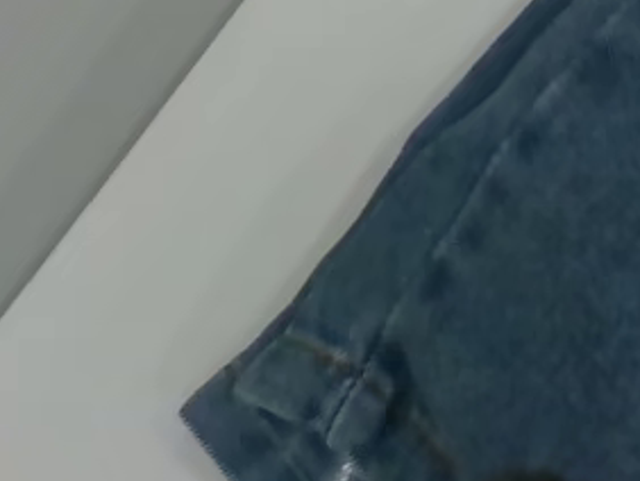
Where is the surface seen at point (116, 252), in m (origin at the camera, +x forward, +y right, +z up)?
(0.354, -0.052, -0.003)

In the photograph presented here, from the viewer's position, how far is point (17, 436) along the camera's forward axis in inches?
13.82

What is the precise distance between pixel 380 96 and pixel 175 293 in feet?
0.229

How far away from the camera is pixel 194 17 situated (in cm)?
38.2

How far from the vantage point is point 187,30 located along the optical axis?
38.3 cm

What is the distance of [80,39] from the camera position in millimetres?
379

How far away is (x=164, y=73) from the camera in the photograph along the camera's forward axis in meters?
0.386

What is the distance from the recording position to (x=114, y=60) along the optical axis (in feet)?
1.266

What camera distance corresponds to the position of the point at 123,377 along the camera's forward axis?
0.343m

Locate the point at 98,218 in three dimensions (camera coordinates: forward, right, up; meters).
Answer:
(0.358, -0.057, 0.006)

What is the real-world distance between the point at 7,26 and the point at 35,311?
76 millimetres

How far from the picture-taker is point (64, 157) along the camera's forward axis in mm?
389

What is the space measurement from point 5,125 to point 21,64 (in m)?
0.018

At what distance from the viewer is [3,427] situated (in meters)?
0.353

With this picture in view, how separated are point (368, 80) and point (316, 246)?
1.68 inches

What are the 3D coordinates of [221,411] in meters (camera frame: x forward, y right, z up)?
(0.325, -0.023, -0.040)
